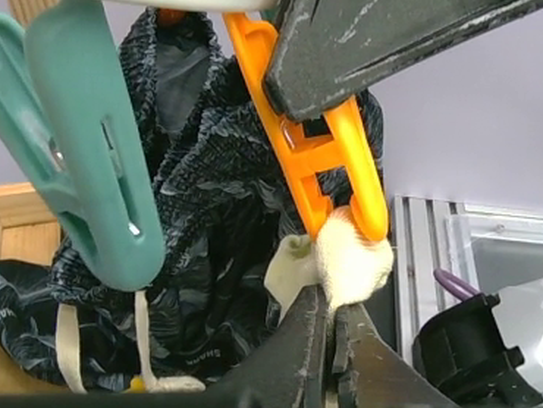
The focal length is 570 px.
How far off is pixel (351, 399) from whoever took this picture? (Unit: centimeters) Approx. 7.6cm.
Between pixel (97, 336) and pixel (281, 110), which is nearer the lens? Pixel (281, 110).
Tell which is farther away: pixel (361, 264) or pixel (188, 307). Pixel (188, 307).
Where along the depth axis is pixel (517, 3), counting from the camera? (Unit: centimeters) Approx. 13.0cm.
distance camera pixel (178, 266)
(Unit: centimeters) Approx. 29.9cm.
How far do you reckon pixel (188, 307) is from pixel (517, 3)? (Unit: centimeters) Approx. 26.1cm.
